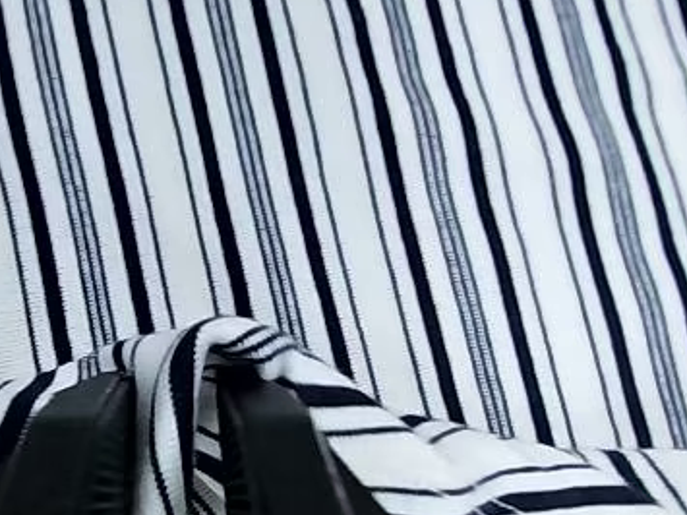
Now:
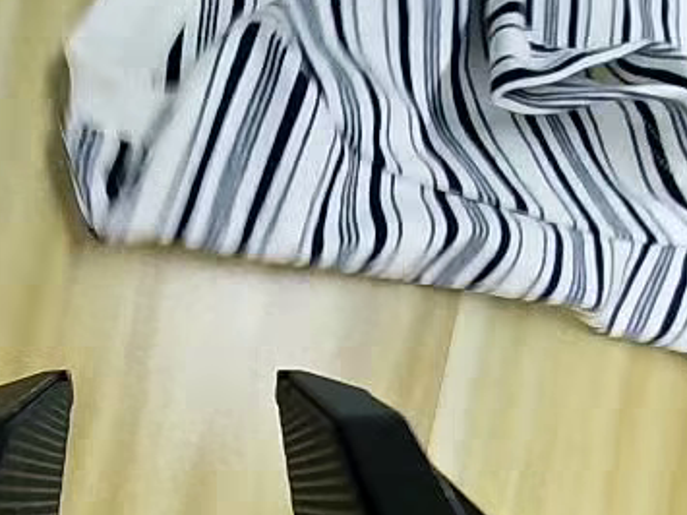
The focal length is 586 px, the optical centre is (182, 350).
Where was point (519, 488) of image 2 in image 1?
out of view
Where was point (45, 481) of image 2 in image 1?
on the gripper
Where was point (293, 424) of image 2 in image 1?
on the gripper
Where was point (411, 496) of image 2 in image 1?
on the gripper
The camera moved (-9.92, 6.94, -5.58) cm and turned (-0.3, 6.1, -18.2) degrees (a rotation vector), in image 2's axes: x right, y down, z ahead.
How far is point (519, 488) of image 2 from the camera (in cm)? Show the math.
Match in image 1: out of view, so can't triangulate
Depth ≈ 16.9 cm
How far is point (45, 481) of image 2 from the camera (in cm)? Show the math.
Match in image 1: it moves with the camera, so can't triangulate
Depth ≈ 8.5 cm
